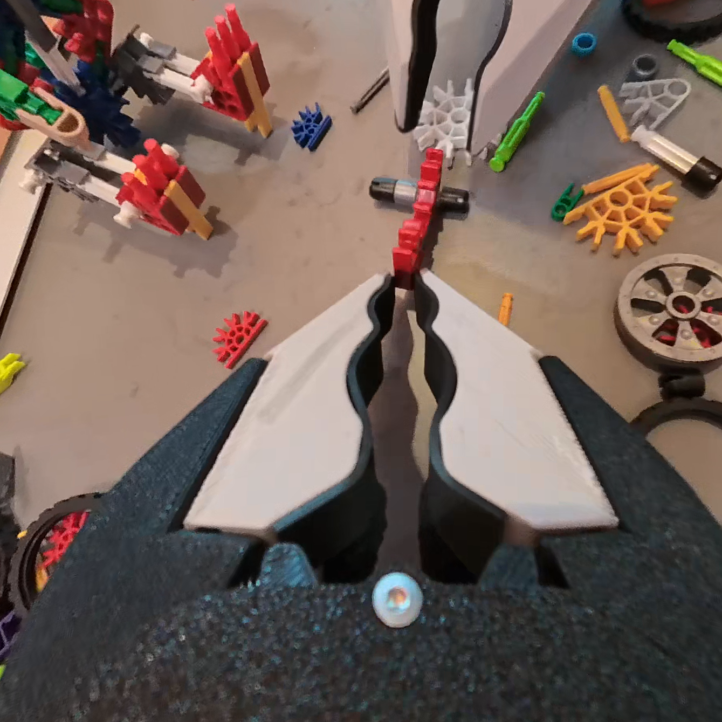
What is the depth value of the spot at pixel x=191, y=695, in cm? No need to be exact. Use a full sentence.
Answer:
In this image, the depth of the spot at pixel x=191, y=695 is roughly 5 cm.
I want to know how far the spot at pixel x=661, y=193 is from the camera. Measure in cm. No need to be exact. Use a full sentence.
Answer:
The depth of the spot at pixel x=661, y=193 is 14 cm.
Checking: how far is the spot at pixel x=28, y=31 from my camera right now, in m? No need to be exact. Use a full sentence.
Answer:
The estimated depth of the spot at pixel x=28, y=31 from the camera is 0.15 m.
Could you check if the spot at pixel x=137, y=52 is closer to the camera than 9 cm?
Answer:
no
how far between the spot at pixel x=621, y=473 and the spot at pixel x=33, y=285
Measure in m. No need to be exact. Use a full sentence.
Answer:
A straight line from the spot at pixel x=621, y=473 to the spot at pixel x=33, y=285 would be 0.23 m long.
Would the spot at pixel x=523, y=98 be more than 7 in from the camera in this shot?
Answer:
no
